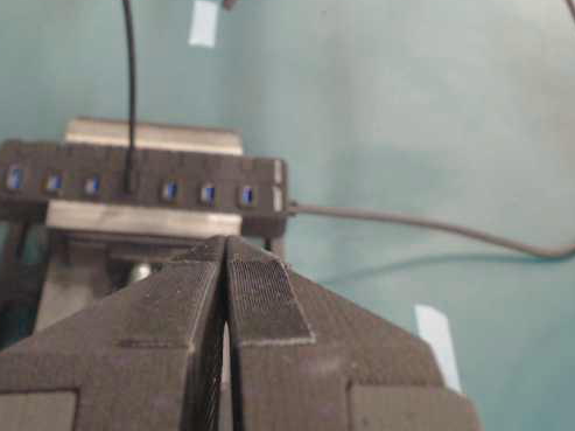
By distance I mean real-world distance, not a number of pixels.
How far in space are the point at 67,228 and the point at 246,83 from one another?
0.215 m

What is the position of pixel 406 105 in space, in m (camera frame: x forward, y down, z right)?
(0.550, -0.080, 0.087)

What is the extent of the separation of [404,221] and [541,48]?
252 millimetres

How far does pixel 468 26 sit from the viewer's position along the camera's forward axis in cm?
62.9

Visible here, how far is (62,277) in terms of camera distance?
1.258 feet

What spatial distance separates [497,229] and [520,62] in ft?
0.613

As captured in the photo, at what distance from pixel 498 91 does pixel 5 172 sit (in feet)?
1.221

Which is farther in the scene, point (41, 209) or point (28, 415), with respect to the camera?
point (41, 209)

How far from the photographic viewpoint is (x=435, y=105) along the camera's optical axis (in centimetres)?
55.5

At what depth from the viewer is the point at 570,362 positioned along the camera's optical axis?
1.397 ft

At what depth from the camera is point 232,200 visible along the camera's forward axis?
39.6cm

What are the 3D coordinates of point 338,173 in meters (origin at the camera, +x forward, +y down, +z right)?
(0.496, -0.028, 0.034)

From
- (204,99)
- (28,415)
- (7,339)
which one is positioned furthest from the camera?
(204,99)

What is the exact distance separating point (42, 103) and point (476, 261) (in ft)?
0.996

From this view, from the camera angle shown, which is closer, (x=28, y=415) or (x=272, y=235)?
(x=28, y=415)

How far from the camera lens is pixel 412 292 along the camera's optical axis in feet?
1.447

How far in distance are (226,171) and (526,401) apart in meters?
0.204

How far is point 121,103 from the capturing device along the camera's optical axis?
1.671ft

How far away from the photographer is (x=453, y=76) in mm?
582

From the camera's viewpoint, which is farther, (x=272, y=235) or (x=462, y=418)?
(x=272, y=235)

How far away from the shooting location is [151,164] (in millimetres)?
402

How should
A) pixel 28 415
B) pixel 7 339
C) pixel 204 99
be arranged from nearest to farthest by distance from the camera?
pixel 28 415
pixel 7 339
pixel 204 99

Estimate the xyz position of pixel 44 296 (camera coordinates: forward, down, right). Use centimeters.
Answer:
(37.6, 4.1, -12.5)
